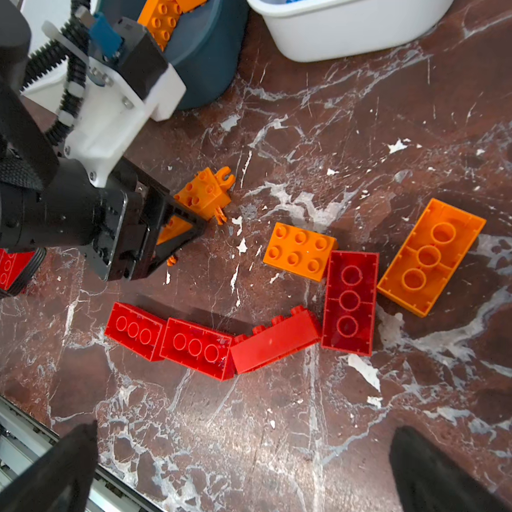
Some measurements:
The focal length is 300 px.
If this photo were flipped left-to-right, would the red lego located at <352, 268> be to the left or right of the orange brick located at <447, 229>?
1. left
2. right
Answer: 2. right
The red lego located at <352, 268> lands on which side, right or left, if the image is flipped top-to-bottom?
1. right
2. left
Answer: 1. right
